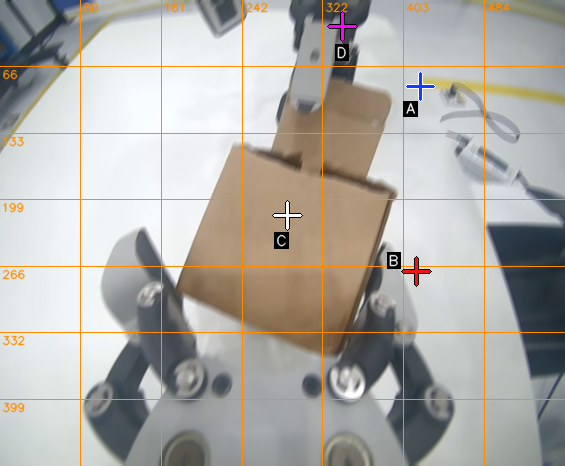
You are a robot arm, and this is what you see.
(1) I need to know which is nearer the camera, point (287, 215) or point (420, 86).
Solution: Measured from the camera, the closer of point (287, 215) and point (420, 86) is point (287, 215).
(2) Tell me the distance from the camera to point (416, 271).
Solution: The image puts point (416, 271) at a depth of 17.9 centimetres.
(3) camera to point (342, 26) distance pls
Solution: Along the camera's viewing axis, point (342, 26) is 11.6 centimetres out.
